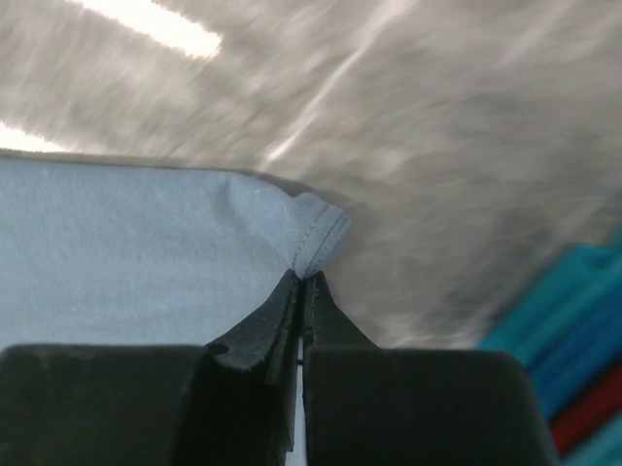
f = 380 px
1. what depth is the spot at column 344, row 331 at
Roughly 0.086 m.
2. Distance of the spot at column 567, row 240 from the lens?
Around 0.159 m.
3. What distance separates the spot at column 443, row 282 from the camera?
It's roughly 0.164 m from the lens.
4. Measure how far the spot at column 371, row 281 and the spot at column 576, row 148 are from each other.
~0.094 m
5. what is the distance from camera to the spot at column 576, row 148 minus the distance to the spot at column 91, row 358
The spot at column 576, row 148 is 0.110 m farther back.
